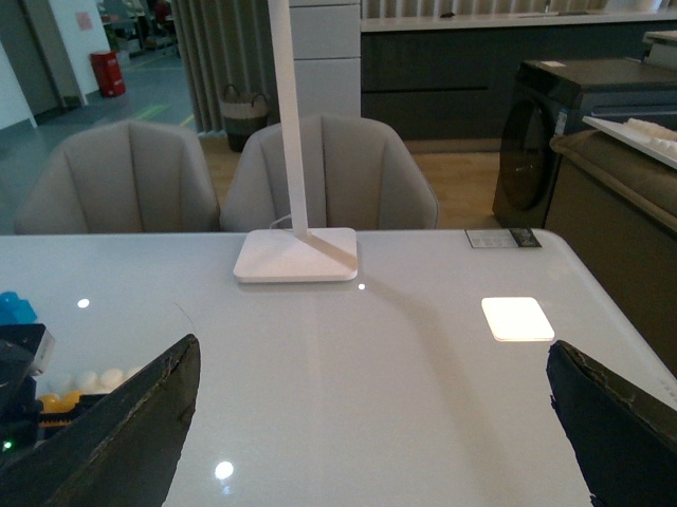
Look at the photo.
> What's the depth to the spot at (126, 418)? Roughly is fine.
About 7 cm.
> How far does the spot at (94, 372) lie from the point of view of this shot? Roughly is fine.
About 53 cm.
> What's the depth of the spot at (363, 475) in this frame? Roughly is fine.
About 45 cm.
